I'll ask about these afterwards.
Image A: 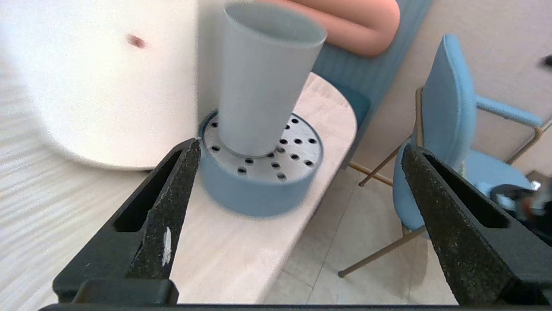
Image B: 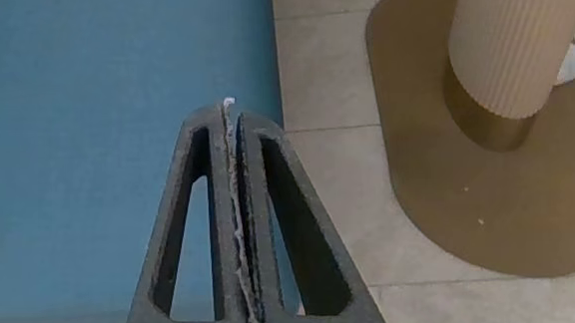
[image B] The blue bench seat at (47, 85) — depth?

The blue bench seat at (47, 85) sits about 761 mm away.

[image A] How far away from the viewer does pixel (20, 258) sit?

It's about 260 mm away.

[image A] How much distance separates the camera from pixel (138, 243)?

74 mm.

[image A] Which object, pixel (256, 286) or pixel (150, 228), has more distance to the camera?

I think pixel (256, 286).

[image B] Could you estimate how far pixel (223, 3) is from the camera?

Its depth is about 828 mm.

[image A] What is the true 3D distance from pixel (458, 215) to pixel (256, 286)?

227 mm

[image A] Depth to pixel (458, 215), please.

The camera is 85 mm from pixel (458, 215).

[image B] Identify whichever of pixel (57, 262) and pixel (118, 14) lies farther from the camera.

Pixel (118, 14) is the farther one.

